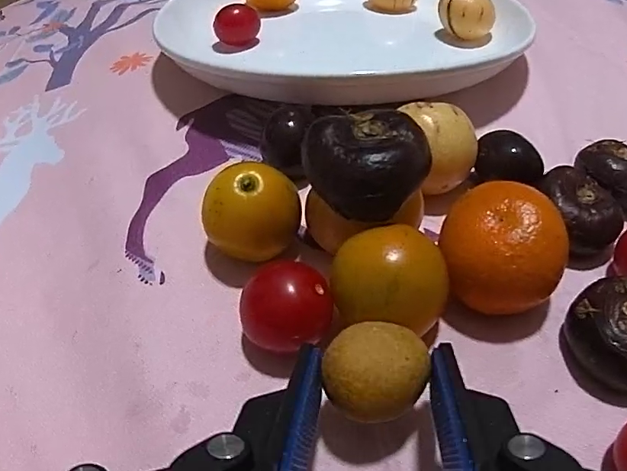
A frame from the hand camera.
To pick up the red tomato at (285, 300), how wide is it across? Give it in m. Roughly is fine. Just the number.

0.03

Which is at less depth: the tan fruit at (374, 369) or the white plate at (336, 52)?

tan fruit

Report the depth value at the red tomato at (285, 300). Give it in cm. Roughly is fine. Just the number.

14

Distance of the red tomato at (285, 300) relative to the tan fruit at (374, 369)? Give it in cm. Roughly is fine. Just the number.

4

